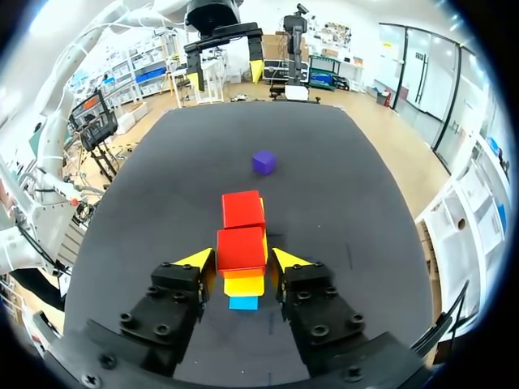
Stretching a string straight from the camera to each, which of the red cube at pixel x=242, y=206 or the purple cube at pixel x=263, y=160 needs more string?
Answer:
the purple cube
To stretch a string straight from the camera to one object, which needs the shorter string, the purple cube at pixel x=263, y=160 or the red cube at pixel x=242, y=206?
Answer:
the red cube
